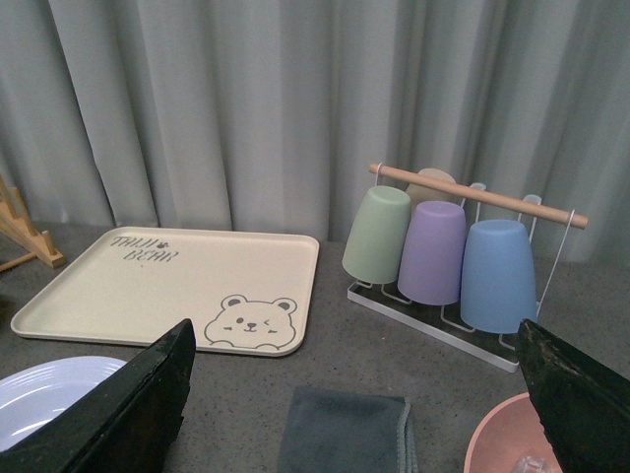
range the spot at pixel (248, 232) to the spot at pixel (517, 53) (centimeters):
50.6
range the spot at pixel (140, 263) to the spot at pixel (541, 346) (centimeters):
63.9
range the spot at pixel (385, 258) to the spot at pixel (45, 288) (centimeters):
48.8
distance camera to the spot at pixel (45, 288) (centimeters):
56.6
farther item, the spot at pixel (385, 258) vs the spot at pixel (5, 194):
spot at pixel (5, 194)
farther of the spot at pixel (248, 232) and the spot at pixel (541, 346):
spot at pixel (248, 232)
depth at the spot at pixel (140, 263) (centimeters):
63.3
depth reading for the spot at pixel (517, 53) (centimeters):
55.3
